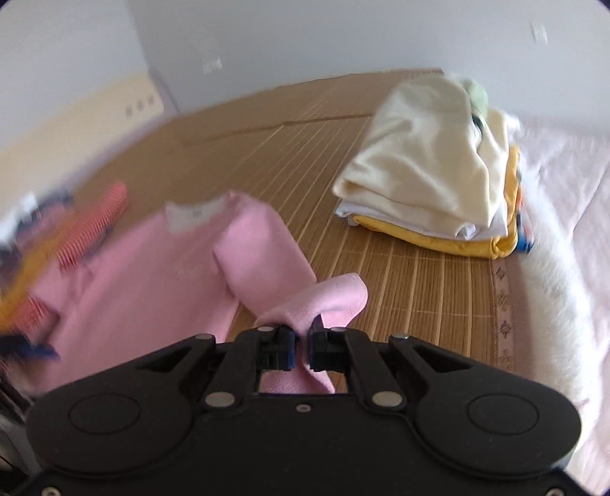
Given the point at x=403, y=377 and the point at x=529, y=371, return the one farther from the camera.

The point at x=529, y=371.

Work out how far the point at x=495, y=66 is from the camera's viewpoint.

1011 mm.

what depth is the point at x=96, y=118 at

1336 mm.

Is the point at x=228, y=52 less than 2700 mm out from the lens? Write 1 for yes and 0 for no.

1

